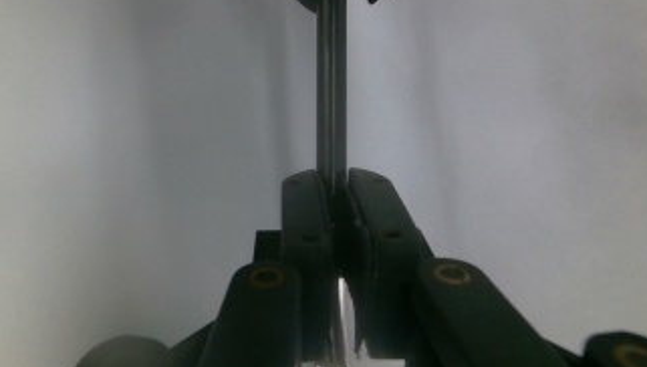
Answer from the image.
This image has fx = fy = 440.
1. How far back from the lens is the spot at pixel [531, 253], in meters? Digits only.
0.168
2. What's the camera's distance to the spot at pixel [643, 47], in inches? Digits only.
7.0
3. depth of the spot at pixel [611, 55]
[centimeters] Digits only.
17.7
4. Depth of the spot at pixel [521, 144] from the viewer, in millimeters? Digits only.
173
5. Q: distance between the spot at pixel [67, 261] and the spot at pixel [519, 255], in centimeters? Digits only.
17.3
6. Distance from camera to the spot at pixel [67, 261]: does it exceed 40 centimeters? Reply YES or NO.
NO
